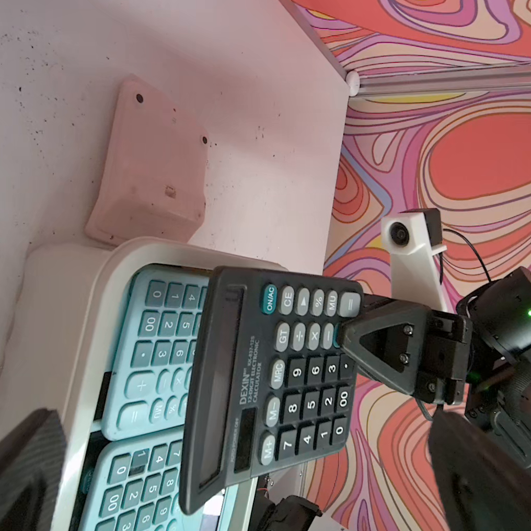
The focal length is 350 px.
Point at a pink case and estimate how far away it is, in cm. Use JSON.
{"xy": [149, 203], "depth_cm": 33.0}
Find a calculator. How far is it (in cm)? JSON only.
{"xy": [271, 383], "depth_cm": 21.4}
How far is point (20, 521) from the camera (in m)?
0.071
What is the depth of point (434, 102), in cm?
74.8
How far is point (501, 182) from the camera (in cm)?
67.2
